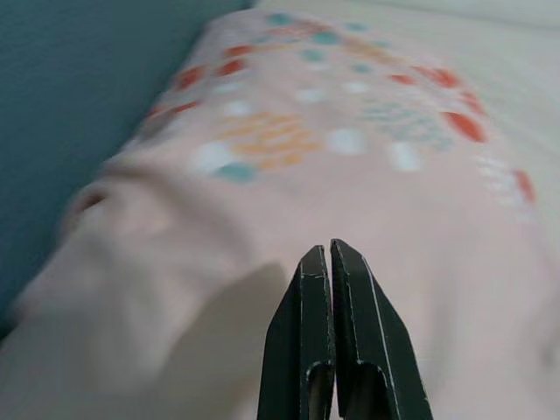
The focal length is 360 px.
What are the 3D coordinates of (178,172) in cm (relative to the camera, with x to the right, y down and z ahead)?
(-5.6, -1.9, 19.0)

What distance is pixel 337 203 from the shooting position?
17.8 centimetres

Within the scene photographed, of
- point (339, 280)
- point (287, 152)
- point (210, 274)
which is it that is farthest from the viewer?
point (287, 152)

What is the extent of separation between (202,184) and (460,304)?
0.139 m

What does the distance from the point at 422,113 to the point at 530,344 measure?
15.6cm

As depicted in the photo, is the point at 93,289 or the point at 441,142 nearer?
the point at 93,289

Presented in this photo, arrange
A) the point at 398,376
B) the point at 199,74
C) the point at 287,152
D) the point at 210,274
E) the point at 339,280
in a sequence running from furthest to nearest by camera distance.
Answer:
the point at 199,74 → the point at 287,152 → the point at 210,274 → the point at 339,280 → the point at 398,376

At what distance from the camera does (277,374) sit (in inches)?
2.65

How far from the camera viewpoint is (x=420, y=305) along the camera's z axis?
159mm

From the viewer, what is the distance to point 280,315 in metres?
0.079

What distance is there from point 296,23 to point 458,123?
0.214 metres

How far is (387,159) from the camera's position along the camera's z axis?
206 millimetres

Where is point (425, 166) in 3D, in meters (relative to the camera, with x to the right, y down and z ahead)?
(0.085, -0.025, 0.212)

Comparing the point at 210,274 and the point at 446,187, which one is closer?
the point at 210,274

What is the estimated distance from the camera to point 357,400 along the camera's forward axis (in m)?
0.071

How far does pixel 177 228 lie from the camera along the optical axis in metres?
0.169

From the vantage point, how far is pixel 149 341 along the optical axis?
14.2 centimetres

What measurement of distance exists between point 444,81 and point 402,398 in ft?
1.130

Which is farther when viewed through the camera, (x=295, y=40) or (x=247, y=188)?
(x=295, y=40)

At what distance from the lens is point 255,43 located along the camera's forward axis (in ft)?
1.087

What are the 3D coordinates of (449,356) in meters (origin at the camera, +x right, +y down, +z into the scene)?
(0.071, 0.063, 0.150)

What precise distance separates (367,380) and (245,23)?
40.5 centimetres

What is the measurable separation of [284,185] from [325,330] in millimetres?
115
